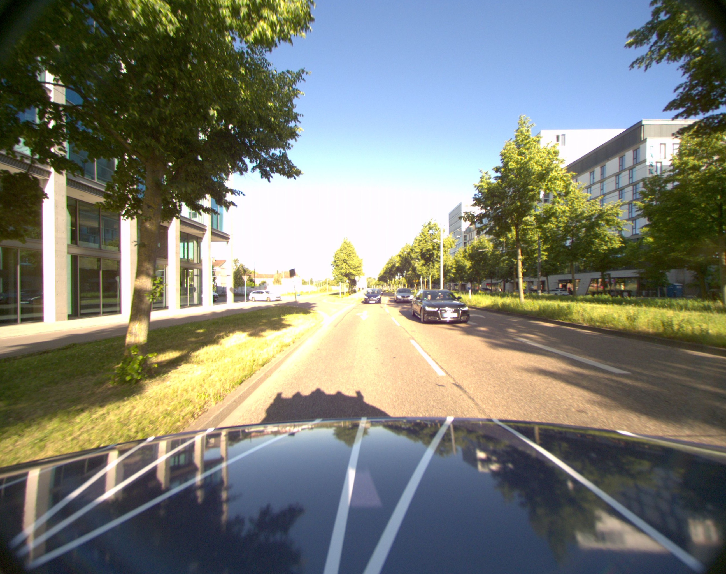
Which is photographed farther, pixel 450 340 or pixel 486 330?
pixel 486 330

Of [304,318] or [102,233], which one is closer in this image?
[304,318]

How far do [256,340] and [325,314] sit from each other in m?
8.05

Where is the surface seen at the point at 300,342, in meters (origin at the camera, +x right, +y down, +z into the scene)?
(-1.84, 1.53, 7.40)

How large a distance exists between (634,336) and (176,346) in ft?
42.1

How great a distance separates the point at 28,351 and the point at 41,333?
3877mm

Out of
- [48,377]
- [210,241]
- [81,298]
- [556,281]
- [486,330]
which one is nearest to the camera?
[48,377]

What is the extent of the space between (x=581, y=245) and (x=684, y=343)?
21275 millimetres

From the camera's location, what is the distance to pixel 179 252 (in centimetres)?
1984

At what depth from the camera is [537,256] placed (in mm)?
32447

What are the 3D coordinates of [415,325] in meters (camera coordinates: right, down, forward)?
(2.33, 1.60, 11.56)

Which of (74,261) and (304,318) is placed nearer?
(304,318)

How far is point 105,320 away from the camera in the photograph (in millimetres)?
13204

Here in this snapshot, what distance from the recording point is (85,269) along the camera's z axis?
16265mm

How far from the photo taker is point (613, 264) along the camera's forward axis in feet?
107

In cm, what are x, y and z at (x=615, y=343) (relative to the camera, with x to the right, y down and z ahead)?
(730, 156, 741)

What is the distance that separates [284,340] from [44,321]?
633 inches

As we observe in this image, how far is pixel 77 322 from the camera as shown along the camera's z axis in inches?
486

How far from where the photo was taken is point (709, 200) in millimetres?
13347

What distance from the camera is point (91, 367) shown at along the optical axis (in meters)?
5.37

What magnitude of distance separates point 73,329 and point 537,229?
868 inches

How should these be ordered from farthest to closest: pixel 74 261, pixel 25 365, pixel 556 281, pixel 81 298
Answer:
pixel 556 281
pixel 74 261
pixel 81 298
pixel 25 365

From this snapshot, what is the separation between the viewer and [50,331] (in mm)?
10036
